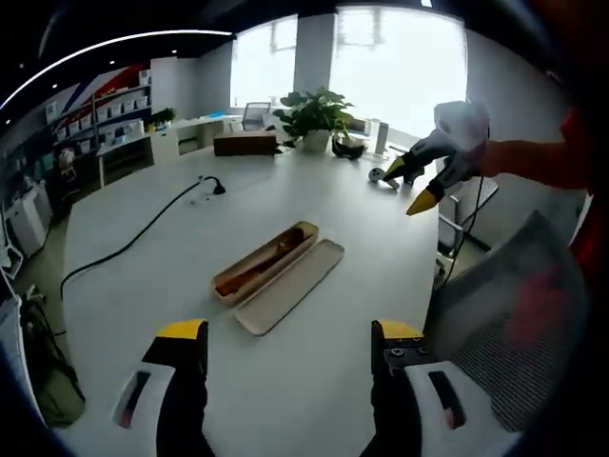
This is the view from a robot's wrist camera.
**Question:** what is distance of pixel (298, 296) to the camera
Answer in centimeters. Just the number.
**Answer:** 30.4

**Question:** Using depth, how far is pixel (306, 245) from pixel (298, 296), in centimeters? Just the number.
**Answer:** 11.3

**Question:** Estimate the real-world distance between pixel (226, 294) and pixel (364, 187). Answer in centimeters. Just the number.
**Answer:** 58.3

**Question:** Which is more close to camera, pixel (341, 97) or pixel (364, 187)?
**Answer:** pixel (364, 187)

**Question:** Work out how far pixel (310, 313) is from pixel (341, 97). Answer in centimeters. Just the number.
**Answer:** 97.5

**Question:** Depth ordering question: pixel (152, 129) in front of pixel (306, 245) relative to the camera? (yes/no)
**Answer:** no

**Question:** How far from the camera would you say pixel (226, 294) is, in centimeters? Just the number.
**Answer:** 28.3

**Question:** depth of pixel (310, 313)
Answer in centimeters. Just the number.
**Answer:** 28.0

